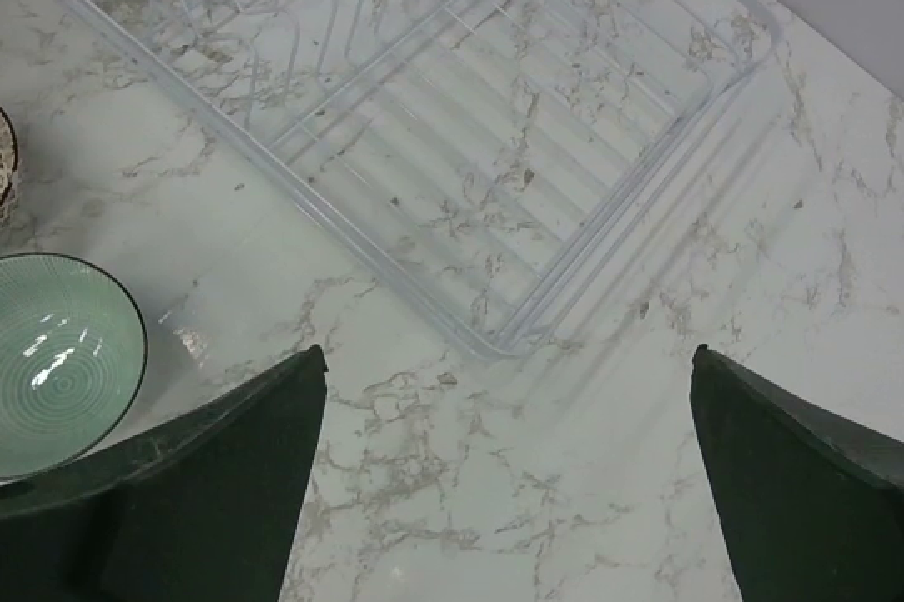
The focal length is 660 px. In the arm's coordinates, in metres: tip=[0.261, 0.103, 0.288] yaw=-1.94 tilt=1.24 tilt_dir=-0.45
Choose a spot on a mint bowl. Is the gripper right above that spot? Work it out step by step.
Mint bowl: pixel (50, 359)
Spot straight below the gripper: (406, 469)
Gap right in the image ≈ -0.198 m
Gap up in the image ≈ 0.053 m
Image right, in the arm's axes = (cos(yaw), sin(yaw)) = (cos(-1.94), sin(-1.94)) = (-0.361, -0.933)
Image up, in the arm's axes = (-sin(yaw), cos(yaw)) = (0.933, -0.361)
Move = gap right · image right + gap up · image up = -0.198 · (-0.361, -0.933) + 0.053 · (0.933, -0.361) = (0.121, 0.166) m
Target = tip + move = (0.261, 0.103) + (0.121, 0.166) = (0.382, 0.269) m
Length of the move = √(0.121² + 0.166²) = 0.205 m
Lined up (within 0.02 m)? 0.205 ≥ 0.02, so no
